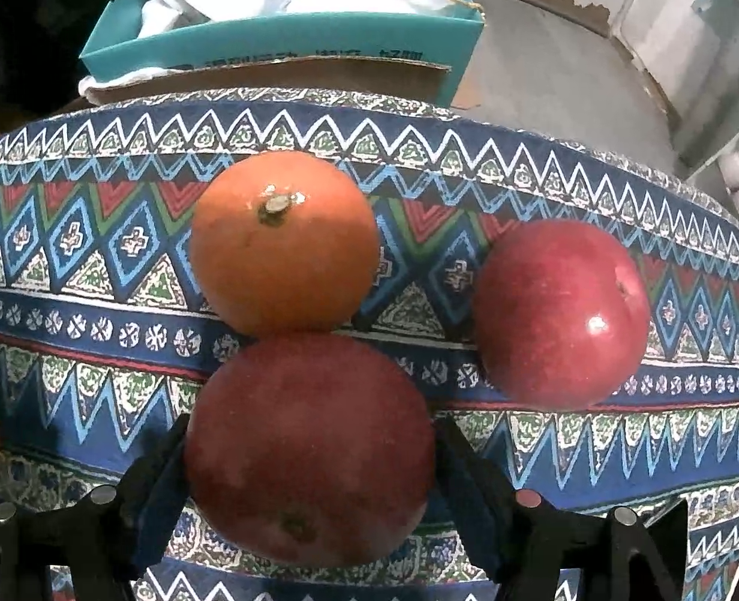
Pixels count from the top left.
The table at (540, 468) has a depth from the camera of 5.6 inches.
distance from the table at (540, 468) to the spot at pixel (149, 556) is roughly 6.1 inches
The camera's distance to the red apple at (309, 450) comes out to 2.8 inches.
